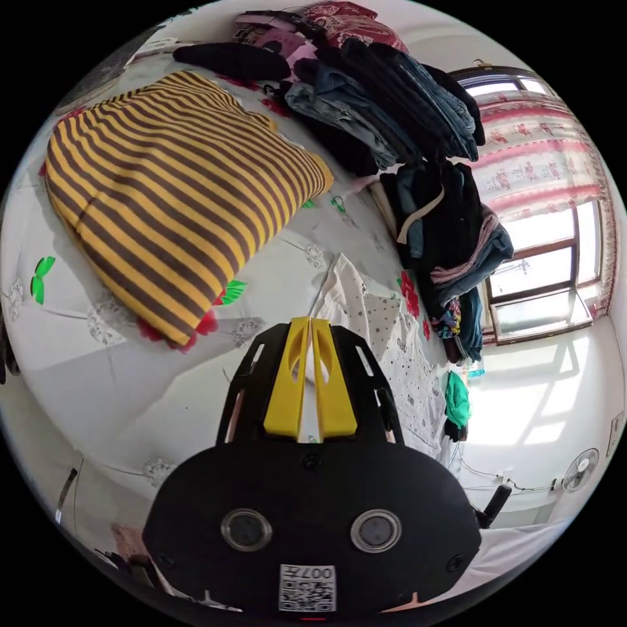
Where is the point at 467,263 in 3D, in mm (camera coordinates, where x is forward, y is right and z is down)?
(453, 490, -179)

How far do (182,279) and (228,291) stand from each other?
0.211ft

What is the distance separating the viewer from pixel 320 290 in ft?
0.887

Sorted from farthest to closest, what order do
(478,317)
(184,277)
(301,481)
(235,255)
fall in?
1. (478,317)
2. (235,255)
3. (184,277)
4. (301,481)

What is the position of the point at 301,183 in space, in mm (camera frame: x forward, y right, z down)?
(190, -17, -168)

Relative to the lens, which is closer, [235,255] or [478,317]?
[235,255]

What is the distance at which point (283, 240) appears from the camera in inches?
9.29

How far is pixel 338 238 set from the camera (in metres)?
0.327

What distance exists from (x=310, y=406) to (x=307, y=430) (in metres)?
0.032

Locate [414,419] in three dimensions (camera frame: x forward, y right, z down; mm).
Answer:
(438, 285, 289)

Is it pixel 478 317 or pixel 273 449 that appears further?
pixel 478 317

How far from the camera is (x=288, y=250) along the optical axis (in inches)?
9.45

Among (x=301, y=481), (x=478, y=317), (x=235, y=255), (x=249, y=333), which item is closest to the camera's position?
(x=301, y=481)

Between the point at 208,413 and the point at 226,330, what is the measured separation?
0.082 meters

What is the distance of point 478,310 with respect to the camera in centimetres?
70.3

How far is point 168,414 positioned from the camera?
11.3cm

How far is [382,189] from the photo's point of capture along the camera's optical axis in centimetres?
47.7

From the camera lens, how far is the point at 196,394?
5.34 inches

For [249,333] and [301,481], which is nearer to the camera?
[301,481]

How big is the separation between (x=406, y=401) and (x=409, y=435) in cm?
10.6

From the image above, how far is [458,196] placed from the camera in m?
0.351

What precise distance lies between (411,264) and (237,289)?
573 millimetres

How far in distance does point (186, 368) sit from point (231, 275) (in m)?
0.092
